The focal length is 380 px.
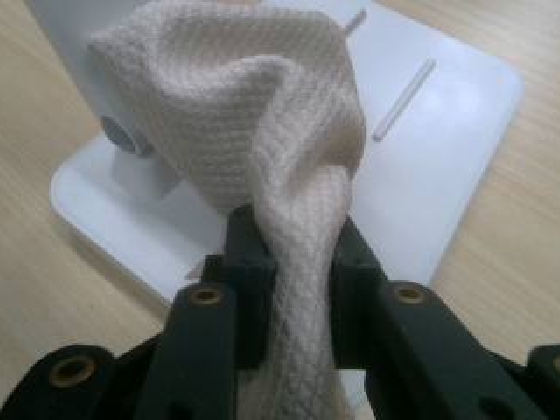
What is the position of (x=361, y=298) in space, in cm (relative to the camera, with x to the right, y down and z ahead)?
(1.6, 1.8, 7.9)

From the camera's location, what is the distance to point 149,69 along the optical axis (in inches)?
2.91

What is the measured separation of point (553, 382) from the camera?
0.186 ft

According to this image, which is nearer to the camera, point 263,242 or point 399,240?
point 263,242

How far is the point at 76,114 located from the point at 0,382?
10.9 centimetres

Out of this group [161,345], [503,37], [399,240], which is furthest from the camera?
[503,37]

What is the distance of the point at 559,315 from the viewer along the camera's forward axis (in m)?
0.132

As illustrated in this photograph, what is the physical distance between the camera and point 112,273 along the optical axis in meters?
0.125

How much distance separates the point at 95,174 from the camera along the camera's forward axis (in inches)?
4.89

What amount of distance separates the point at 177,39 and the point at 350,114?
4.3 cm

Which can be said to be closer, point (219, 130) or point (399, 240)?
point (219, 130)

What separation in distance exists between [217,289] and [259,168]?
3.0cm

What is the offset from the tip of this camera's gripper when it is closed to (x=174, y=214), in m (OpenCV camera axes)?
(-0.035, -0.005, 0.009)

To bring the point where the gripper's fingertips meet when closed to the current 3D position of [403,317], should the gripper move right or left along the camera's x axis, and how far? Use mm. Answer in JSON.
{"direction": "right", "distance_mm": 21}

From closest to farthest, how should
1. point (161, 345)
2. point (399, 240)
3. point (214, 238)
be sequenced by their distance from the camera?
point (161, 345) → point (214, 238) → point (399, 240)

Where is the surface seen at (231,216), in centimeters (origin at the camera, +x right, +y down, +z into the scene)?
(-1.2, 0.2, 9.3)

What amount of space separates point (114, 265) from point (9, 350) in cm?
3.9

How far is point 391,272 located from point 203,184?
2.56 inches

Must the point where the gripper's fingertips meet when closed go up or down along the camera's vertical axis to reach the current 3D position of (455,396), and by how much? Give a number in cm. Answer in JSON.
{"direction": "down", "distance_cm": 1.7}

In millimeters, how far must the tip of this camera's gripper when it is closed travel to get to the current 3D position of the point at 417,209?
51

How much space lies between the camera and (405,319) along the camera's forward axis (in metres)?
0.066

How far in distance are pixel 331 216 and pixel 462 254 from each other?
77 mm

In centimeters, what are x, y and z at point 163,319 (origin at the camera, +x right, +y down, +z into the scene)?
(-3.7, 3.5, 11.9)

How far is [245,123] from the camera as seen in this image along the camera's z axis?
0.087 metres

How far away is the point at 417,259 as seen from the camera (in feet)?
0.406

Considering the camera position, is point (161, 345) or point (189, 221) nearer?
point (161, 345)

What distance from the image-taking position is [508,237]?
0.480 ft
